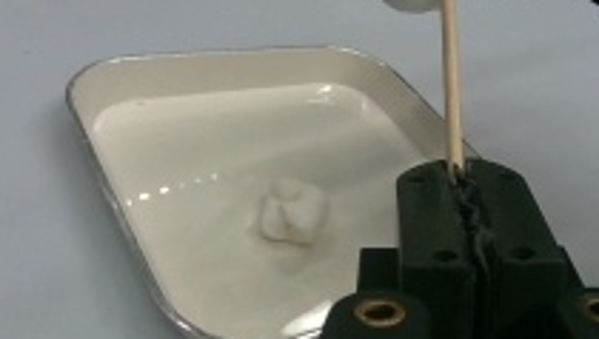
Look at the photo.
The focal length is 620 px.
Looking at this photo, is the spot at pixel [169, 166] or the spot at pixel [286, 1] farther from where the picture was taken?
spot at pixel [286, 1]
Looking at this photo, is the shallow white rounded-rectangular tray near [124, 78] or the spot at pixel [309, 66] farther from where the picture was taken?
spot at pixel [309, 66]
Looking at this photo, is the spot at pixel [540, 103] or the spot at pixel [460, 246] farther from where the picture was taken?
spot at pixel [540, 103]
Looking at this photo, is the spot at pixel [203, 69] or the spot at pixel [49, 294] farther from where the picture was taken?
spot at pixel [203, 69]
